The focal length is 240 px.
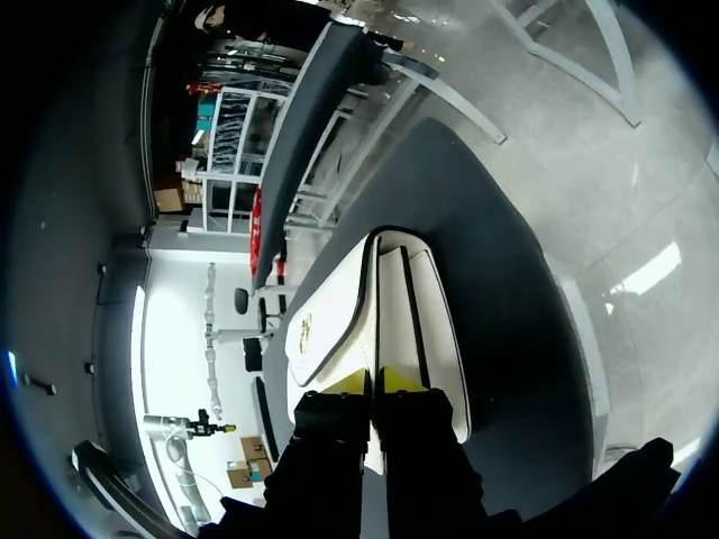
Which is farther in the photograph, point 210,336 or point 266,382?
point 210,336

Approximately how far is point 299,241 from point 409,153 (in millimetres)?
3224

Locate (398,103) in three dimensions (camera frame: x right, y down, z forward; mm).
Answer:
(160, -1106, 1200)

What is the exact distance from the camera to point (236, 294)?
1875 millimetres

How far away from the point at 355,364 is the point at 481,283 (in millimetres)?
88

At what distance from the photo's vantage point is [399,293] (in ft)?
0.460

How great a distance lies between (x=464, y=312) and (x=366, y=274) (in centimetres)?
6.4

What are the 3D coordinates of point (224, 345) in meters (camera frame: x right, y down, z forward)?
(-2.086, 0.930, 2.777)

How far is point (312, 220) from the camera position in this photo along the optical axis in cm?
203.8

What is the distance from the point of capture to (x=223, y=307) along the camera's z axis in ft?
10.023

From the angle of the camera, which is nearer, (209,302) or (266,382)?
(266,382)

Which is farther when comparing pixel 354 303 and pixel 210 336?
pixel 210 336

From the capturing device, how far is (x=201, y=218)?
306.1 centimetres

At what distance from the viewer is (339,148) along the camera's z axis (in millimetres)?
2262

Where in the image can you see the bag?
[382, 299]

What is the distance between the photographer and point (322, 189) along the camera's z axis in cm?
254.4

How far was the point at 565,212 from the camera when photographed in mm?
610

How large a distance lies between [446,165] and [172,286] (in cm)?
403.3
